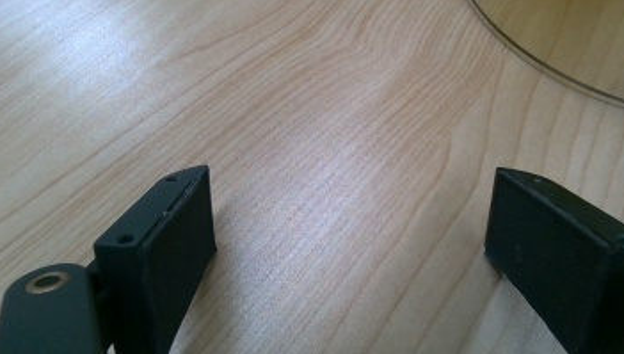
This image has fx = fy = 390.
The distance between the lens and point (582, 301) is 63 millimetres.
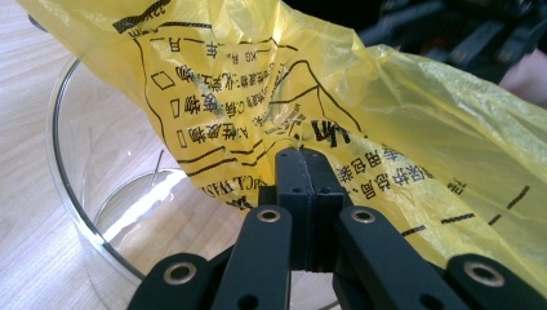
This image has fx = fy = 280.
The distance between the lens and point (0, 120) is 230 millimetres.
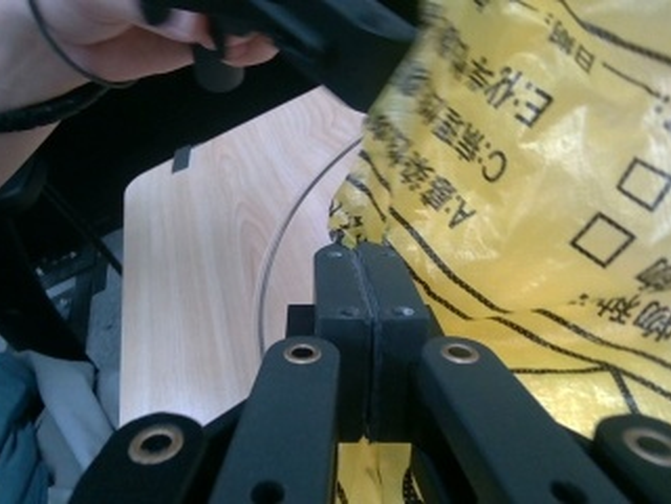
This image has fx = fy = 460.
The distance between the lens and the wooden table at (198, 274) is 391 millimetres.
